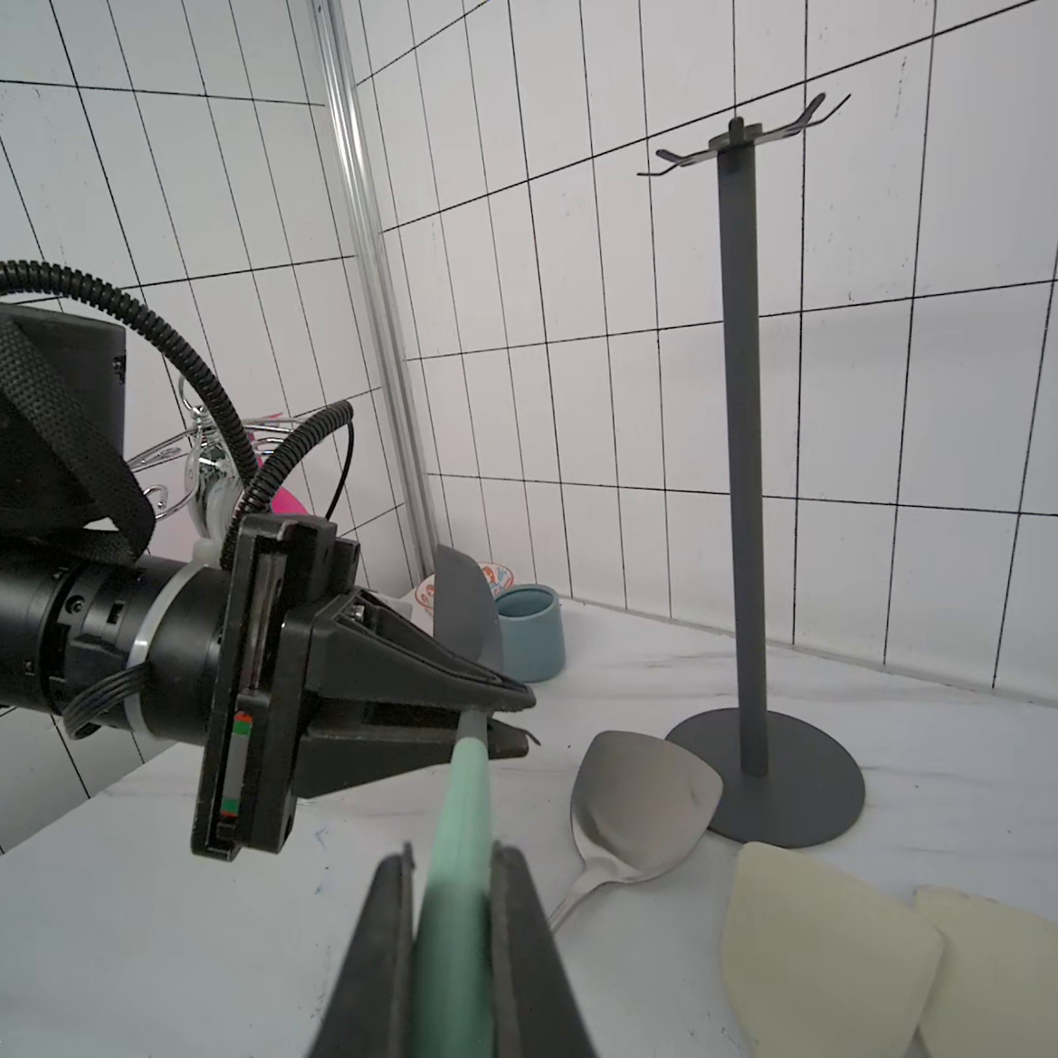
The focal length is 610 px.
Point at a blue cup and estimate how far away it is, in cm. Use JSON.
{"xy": [529, 608], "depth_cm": 65.8}
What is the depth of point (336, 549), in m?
0.20
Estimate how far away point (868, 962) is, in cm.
30.7
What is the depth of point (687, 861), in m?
0.42
